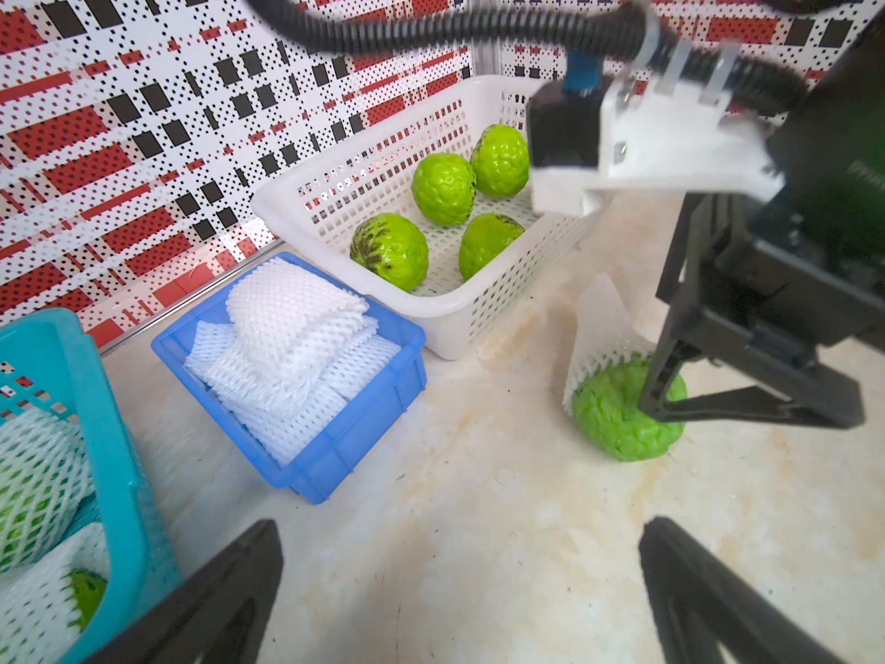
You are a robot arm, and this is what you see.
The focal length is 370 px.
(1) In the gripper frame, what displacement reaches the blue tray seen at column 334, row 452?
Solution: left 3.2 in; down 3.6 in; forward 4.8 in
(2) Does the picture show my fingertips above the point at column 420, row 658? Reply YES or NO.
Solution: YES
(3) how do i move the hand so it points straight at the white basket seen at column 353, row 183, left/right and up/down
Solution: left 4.6 in; up 1.4 in
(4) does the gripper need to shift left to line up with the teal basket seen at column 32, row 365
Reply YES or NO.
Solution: YES
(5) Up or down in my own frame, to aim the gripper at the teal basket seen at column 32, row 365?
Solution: down
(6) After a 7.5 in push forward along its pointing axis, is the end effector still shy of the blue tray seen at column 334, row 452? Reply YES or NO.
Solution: NO
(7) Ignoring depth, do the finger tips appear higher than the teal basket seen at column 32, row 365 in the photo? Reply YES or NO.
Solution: NO
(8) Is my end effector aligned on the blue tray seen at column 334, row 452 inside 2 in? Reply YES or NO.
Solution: NO
